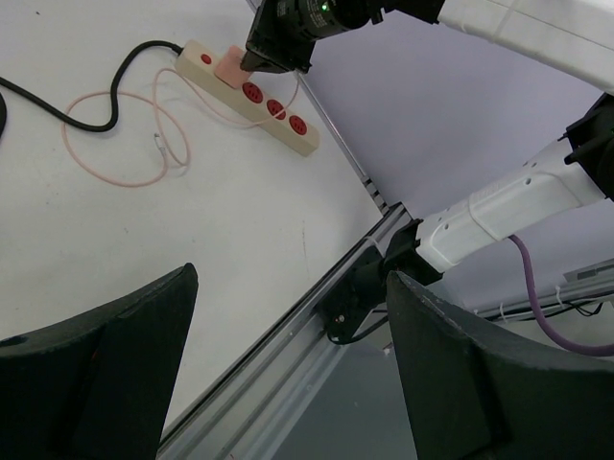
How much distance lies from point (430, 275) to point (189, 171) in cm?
33.0

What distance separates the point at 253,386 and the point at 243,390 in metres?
0.014

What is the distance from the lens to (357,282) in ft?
1.806

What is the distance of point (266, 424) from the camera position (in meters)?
0.402

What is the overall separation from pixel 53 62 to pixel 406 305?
462 mm

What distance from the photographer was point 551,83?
1.932 feet

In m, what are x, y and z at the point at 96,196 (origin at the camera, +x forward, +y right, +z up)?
(0.376, -0.211, 0.036)

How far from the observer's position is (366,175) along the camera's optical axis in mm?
791

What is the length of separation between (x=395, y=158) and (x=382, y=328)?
359 mm

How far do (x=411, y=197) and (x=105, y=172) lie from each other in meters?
0.592

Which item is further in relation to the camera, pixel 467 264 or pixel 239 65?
pixel 467 264

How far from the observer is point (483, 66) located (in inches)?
24.71

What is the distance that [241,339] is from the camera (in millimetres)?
424

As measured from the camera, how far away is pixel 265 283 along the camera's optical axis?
0.479 meters

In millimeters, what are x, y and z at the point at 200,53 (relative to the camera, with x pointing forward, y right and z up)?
(522, -148, 251)

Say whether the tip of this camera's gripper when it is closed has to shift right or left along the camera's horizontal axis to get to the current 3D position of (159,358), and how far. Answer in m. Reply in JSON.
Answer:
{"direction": "left", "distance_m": 0.038}

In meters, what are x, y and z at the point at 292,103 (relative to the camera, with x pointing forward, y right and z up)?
(0.681, -0.024, 0.233)

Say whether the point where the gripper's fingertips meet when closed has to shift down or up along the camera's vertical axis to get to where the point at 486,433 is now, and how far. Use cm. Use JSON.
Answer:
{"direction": "down", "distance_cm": 2.0}

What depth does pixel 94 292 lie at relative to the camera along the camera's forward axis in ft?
1.117

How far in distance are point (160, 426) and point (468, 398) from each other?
0.091m

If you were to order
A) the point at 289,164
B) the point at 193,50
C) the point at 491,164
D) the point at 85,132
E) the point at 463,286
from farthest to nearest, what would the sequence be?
the point at 463,286
the point at 491,164
the point at 289,164
the point at 193,50
the point at 85,132

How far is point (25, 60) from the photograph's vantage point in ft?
1.250

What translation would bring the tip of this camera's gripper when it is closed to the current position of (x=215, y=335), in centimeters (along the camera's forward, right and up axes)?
(25.5, -9.1, -9.4)

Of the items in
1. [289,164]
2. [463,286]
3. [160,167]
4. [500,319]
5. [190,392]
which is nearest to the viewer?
[190,392]

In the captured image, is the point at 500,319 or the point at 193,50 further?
the point at 500,319

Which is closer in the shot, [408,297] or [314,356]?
[408,297]

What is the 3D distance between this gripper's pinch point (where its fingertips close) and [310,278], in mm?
392
